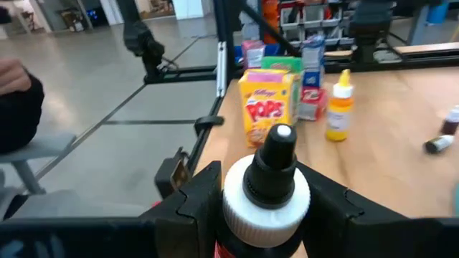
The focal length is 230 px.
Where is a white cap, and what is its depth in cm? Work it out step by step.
Position in the image: (343, 92)
Edge pixels: (333, 91), (352, 91)
Size in the image = 352 − 333 = 19 px
Physical size ≈ 2.7 cm
Distance = focal length × physical size / size in the image = 230 × 2.7 / 19 = 32.7 cm
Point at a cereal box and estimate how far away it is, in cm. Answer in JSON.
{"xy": [270, 86], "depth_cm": 33.7}
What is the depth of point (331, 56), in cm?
66.4
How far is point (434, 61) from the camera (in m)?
0.565
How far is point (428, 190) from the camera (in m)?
0.291
